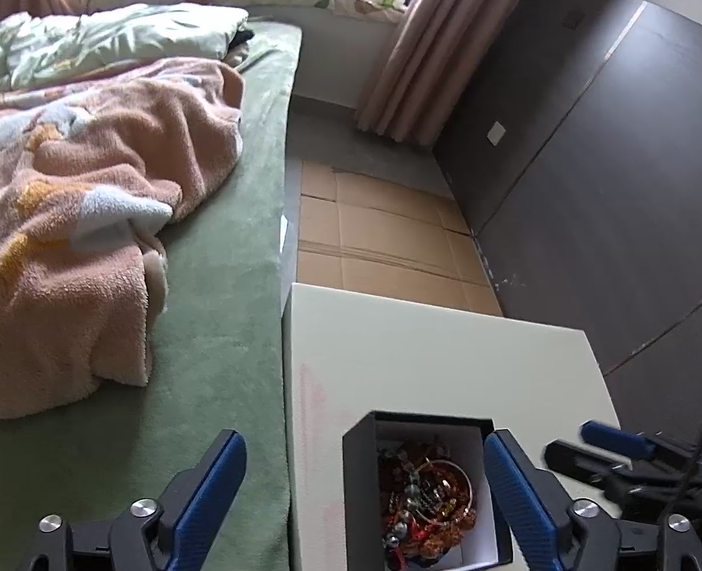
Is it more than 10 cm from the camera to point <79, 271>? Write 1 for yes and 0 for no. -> 1
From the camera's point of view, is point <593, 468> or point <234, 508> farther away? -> point <234, 508>
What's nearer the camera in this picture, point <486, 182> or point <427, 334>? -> point <427, 334>
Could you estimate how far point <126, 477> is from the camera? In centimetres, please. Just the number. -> 18.6
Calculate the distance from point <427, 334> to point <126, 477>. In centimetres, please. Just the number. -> 30.3
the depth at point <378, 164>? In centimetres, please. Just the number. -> 152.8
